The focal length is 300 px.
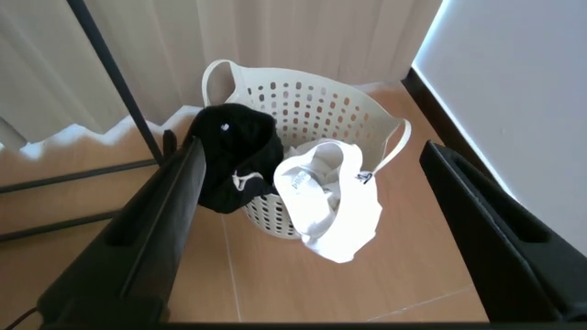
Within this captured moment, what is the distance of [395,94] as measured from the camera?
1259 millimetres

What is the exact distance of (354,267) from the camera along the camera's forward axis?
0.840m

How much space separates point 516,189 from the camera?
2.870ft

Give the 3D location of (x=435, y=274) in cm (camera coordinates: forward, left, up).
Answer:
(84.3, -40.5, -31.1)

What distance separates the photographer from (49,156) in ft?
3.263

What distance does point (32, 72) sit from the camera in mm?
854

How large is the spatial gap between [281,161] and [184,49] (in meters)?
0.532

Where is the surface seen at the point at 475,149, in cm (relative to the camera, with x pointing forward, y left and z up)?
(98.8, -60.9, 4.9)

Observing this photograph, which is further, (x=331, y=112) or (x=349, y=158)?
(x=331, y=112)

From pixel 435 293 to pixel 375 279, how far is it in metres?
0.165

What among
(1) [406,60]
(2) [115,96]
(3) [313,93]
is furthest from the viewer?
(1) [406,60]

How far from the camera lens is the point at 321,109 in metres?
0.865

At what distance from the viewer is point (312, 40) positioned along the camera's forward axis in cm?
98.8

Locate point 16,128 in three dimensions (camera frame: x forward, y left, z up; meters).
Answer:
(0.911, 0.844, 0.110)

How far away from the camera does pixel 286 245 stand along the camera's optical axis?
86.3 centimetres

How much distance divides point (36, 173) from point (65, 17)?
512 mm

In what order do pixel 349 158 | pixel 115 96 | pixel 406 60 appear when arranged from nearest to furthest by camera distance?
pixel 349 158
pixel 115 96
pixel 406 60

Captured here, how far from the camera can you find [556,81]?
719 millimetres

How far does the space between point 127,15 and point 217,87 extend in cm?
33.7

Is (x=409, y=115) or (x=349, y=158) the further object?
(x=409, y=115)

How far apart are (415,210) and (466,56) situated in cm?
52.3

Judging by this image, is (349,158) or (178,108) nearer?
(349,158)

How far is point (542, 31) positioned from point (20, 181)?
1536 millimetres
